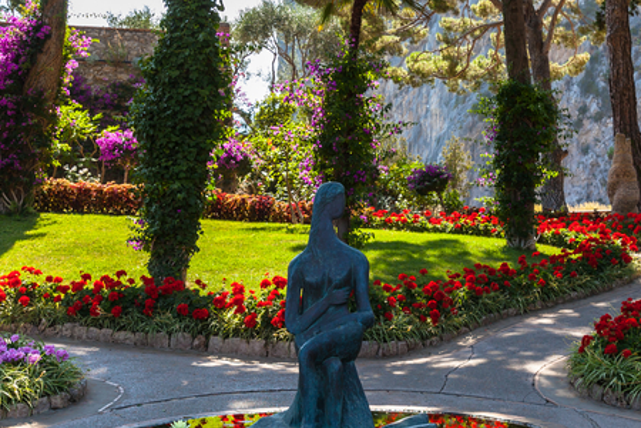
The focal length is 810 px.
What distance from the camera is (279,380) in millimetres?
7690

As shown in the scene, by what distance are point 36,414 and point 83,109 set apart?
15.9 m

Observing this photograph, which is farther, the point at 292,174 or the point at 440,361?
the point at 292,174

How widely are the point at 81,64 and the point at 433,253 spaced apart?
51.1 feet

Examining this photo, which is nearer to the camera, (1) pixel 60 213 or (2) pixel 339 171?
(2) pixel 339 171

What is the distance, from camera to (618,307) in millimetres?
10901

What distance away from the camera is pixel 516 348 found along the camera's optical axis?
9.05 m

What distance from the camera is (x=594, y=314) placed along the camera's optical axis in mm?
10563

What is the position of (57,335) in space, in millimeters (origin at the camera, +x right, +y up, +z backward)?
(-3117, -1457, -9846)

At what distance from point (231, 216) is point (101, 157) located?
415 centimetres

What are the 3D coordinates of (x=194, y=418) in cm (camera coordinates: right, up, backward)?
(-82, -135, -538)

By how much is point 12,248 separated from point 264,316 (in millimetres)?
5999

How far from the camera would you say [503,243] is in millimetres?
15346

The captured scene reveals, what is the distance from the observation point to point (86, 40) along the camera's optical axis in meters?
17.7

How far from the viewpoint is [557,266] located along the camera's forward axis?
12.2 m

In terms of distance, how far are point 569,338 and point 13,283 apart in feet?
22.2

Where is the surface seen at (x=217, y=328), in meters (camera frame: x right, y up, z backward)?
(-1.16, -1.31, -9.30)

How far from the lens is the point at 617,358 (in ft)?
24.6

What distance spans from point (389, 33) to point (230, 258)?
878 inches

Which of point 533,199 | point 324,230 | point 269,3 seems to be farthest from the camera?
point 269,3

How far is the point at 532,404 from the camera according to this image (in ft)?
22.8

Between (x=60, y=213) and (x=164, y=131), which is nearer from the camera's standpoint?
(x=164, y=131)

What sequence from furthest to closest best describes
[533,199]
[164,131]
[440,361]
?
[533,199] > [164,131] > [440,361]
